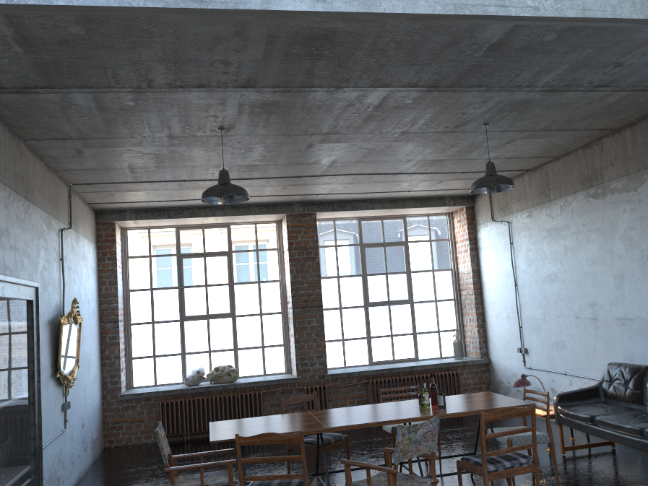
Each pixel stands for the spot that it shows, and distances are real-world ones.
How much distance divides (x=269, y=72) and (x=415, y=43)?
0.91 m

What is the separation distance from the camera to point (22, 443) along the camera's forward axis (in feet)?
13.3

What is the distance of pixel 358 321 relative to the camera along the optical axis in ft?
40.4

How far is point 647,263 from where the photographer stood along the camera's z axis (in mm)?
7433

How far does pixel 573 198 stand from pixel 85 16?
7427 millimetres

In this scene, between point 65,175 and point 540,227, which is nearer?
point 65,175

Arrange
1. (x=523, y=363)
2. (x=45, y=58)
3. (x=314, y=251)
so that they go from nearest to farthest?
(x=45, y=58)
(x=523, y=363)
(x=314, y=251)

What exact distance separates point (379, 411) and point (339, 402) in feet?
16.2

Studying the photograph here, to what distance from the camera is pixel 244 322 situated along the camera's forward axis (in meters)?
11.9

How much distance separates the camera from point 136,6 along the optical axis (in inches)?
118

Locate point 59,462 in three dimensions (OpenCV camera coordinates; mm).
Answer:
(-3029, 2516, 7463)

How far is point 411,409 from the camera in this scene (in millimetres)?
6470

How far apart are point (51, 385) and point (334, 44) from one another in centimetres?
553

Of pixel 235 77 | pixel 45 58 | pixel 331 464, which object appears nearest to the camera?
pixel 45 58

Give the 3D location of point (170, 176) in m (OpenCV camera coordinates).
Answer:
(-2.08, -0.90, 8.69)

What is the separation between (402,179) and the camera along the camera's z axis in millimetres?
10054

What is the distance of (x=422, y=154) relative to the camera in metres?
8.43

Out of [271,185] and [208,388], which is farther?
[208,388]

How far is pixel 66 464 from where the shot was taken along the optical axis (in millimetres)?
7784

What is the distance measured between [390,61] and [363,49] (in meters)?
0.27

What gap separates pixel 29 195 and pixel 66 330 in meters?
1.82

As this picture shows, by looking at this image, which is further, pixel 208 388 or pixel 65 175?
pixel 208 388

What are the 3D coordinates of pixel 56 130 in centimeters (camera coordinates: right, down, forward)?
(-262, -110, 633)
